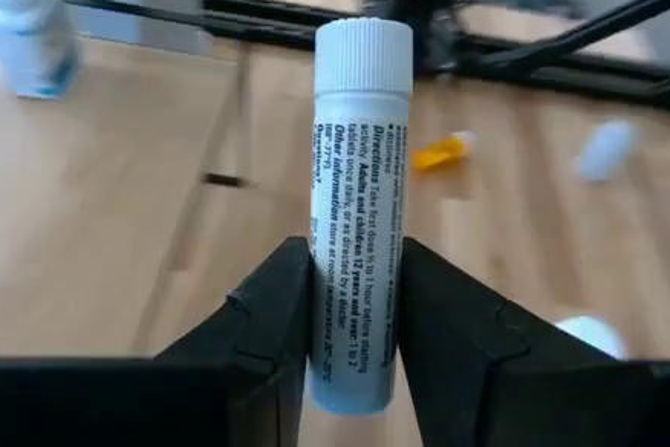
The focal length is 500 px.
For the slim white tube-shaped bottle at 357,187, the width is 17 millimeters.
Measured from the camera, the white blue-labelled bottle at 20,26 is 295 millimeters away.
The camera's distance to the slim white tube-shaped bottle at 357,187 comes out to 91 millimeters.
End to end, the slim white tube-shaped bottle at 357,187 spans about 74 millimeters.
